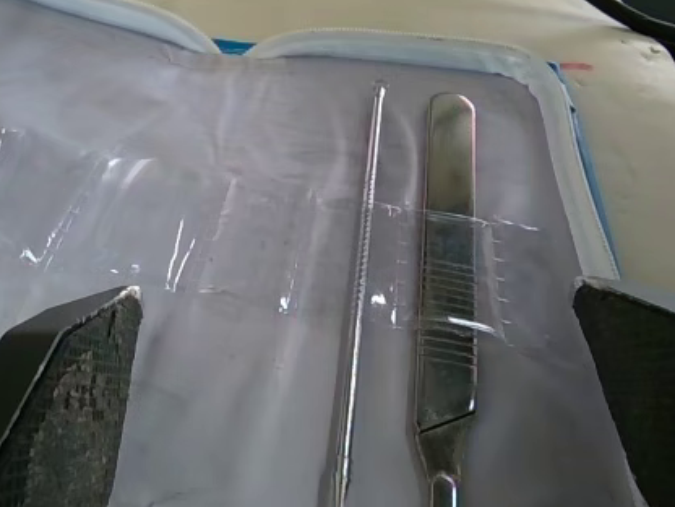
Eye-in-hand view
Which one's nearer, the point at (x=120, y=241) or the point at (x=344, y=470)? Between the point at (x=120, y=241) and the point at (x=344, y=470), the one more in the foreground is the point at (x=344, y=470).
Which one's nearer, the point at (x=460, y=200) or the point at (x=202, y=496)? Between the point at (x=460, y=200) and the point at (x=202, y=496), the one more in the foreground is the point at (x=202, y=496).
Which one's nearer, the point at (x=460, y=7) or the point at (x=253, y=429)? Between the point at (x=460, y=7) and the point at (x=253, y=429), the one more in the foreground is the point at (x=253, y=429).
How far back from the lens is the thin probe located at (x=357, y=322)? Answer in inches. Round it. The distance between the lens and the thin probe located at (x=357, y=322) is 4 inches.
Find the depth of the point at (x=576, y=353). Answer in inches. Round it. The scene depth at the point at (x=576, y=353) is 4 inches.
What is the true 3D distance from the point at (x=120, y=241) to the thin probe located at (x=357, y=322)? Answer in inches. Round it. Straight-line distance, the point at (x=120, y=241) to the thin probe located at (x=357, y=322): 2 inches.
